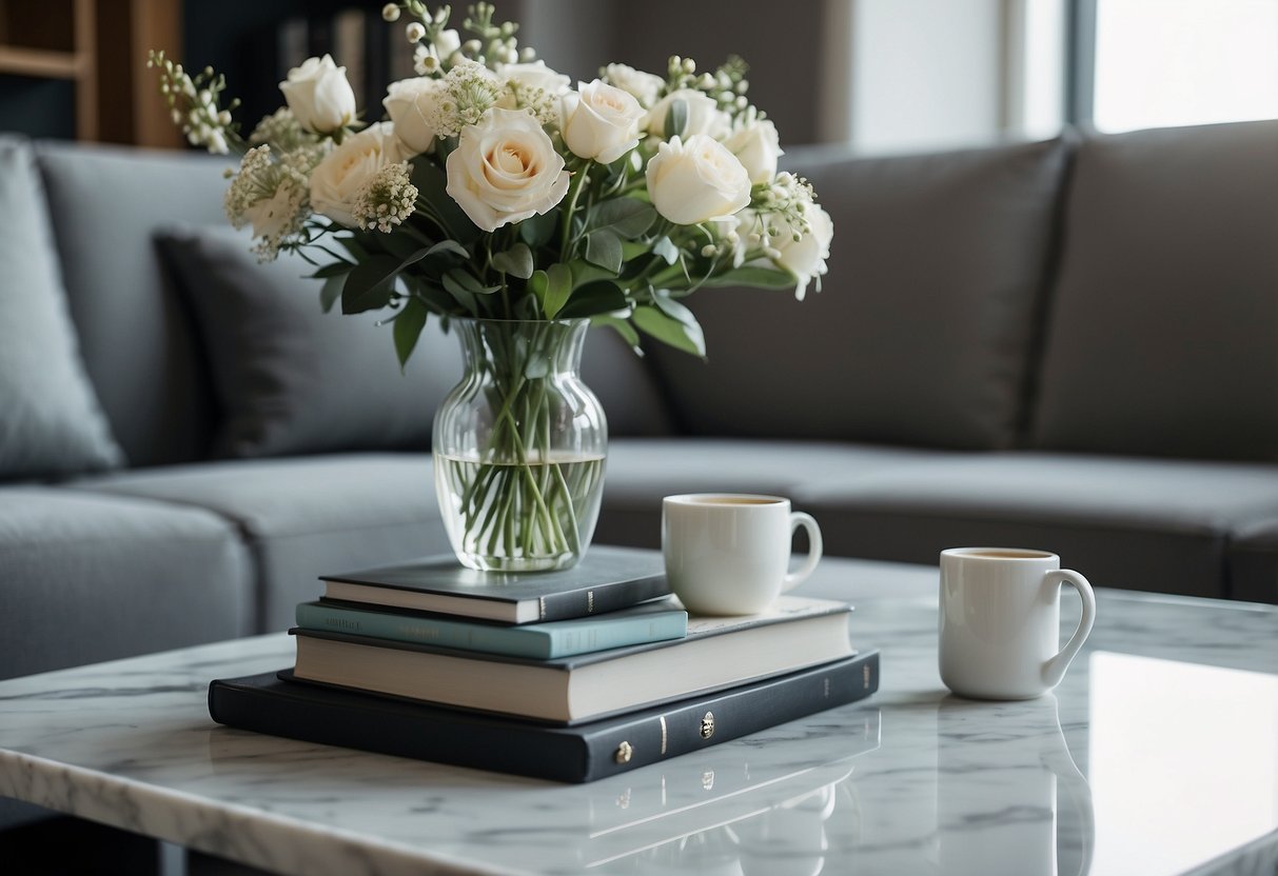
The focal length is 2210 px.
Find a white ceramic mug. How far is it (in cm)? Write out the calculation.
Pixel: (732, 551)
Endpoints: (662, 550), (821, 551)
Size in the image = √((821 - 662)² + (551 - 550)²) = 159 px
Actual size ≈ 10.2 cm
Distance from the camera = focal length × actual size / size in the image = 2210 × 10.2 / 159 = 141.8 cm
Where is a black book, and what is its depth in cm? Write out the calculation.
Pixel: (531, 737)
Endpoints: (219, 721), (873, 691)
Size in the image = √((873 - 219)² + (721 - 691)²) = 655 px
Actual size ≈ 39.0 cm
Distance from the camera = focal length × actual size / size in the image = 2210 × 39.0 / 655 = 131.6 cm
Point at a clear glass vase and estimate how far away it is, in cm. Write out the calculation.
Pixel: (519, 445)
Endpoints: (516, 571), (522, 323)
Size in the image = √((522 - 516)² + (571 - 323)²) = 248 px
Actual size ≈ 16.1 cm
Distance from the camera = focal length × actual size / size in the image = 2210 × 16.1 / 248 = 143.5 cm
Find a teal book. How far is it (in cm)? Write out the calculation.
Pixel: (504, 634)
Endpoints: (297, 618), (684, 634)
Size in the image = √((684 - 297)² + (634 - 618)²) = 387 px
Actual size ≈ 23.2 cm
Distance from the camera = focal length × actual size / size in the image = 2210 × 23.2 / 387 = 132.5 cm
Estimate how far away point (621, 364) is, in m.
3.133
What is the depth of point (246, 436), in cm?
268.9
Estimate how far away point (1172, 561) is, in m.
2.099
